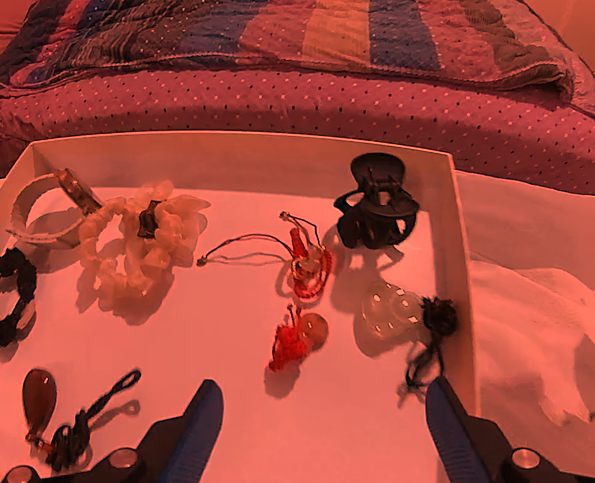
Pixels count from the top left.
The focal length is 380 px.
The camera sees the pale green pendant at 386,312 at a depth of 195mm.
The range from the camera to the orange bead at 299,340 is 178mm.
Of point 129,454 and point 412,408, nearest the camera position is point 129,454.
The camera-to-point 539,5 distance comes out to 1491mm.
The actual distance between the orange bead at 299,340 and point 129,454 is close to 113mm.
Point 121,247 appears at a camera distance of 230mm.
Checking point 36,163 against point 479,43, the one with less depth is point 36,163.
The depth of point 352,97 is 795mm.
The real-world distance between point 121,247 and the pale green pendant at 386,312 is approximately 169mm.
